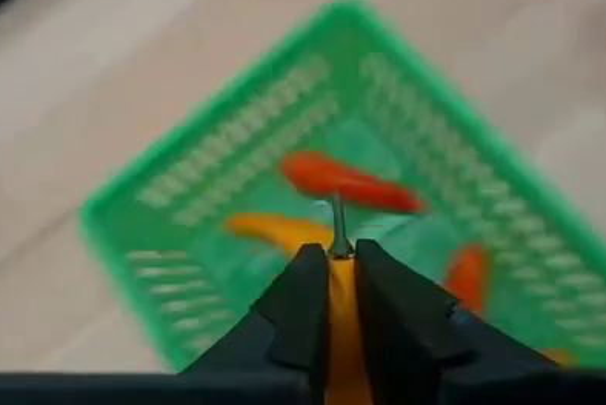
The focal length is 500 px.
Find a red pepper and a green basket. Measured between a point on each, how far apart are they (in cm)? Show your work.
Red pepper: at (320, 176), depth: about 19.1 cm
Green basket: at (340, 96), depth: about 19.0 cm
Offset across the image: about 3.1 cm
Depth offset = 19.1 - 19.0 = 0.1 cm
Total distance = sqrt(offset across the image^2 + depth offset^2) = sqrt(3.1^2 + 0.1^2) = 3.1 cm
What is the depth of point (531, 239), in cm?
14.9
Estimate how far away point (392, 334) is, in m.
0.073
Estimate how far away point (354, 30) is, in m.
0.157
